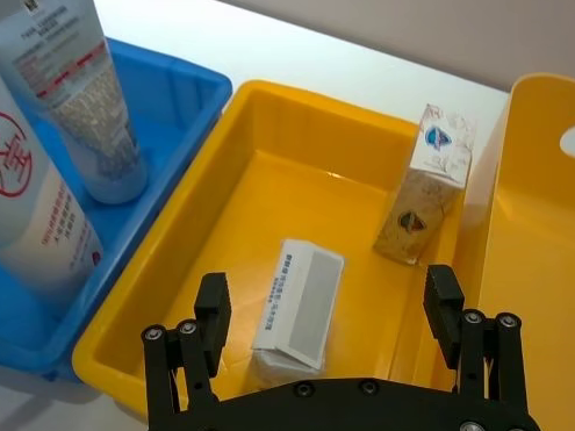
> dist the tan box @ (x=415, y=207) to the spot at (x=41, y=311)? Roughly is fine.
252 millimetres
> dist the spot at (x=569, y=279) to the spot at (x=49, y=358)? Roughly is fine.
364 millimetres
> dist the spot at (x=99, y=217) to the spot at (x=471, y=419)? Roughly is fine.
301 millimetres
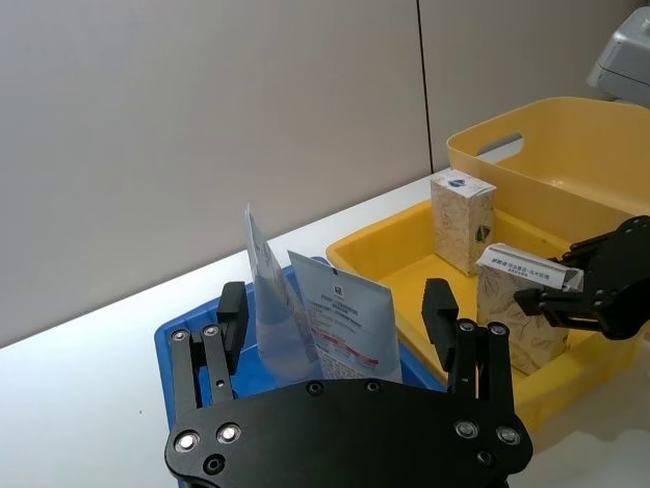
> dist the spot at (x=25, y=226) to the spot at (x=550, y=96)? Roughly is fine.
846 millimetres
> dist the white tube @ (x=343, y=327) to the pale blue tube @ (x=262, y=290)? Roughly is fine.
68 millimetres
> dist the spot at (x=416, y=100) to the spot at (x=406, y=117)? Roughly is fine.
29 millimetres
